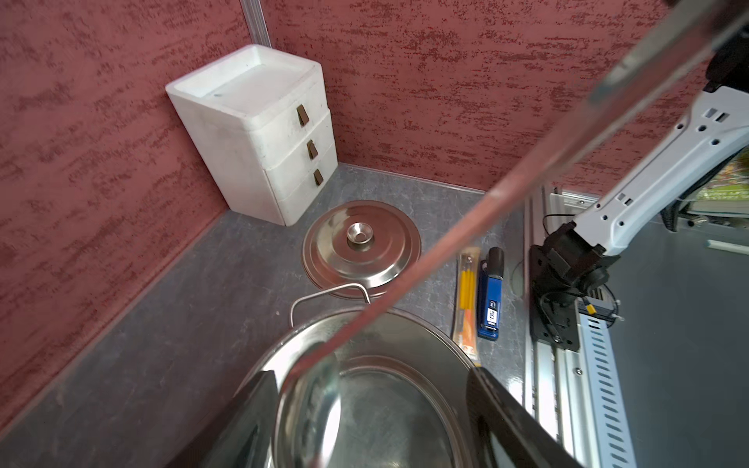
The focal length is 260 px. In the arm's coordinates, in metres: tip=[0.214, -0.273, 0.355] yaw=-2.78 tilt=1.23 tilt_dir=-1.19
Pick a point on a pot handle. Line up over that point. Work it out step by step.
Pot handle: at (349, 285)
Spot straight below the gripper: (383, 466)
Gap right in the image ≈ -0.059 m
Gap up in the image ≈ 0.256 m
Image right, in the arm's axes = (cos(yaw), sin(yaw)) = (cos(-2.78), sin(-2.78)) = (-0.935, -0.354)
Image up, in the arm's axes = (-sin(yaw), cos(yaw)) = (0.354, -0.935)
Move = gap right × image right + gap up × image up = -0.059 × (-0.935, -0.354) + 0.256 × (0.354, -0.935) = (0.146, -0.218) m
Goal = tip + move = (0.214, -0.273) + (0.146, -0.218) = (0.360, -0.491) m
Length of the move = √(0.146² + (-0.218)²) = 0.262 m
Lined up before the move (within 0.02 m)? 0.262 ≥ 0.02, so no
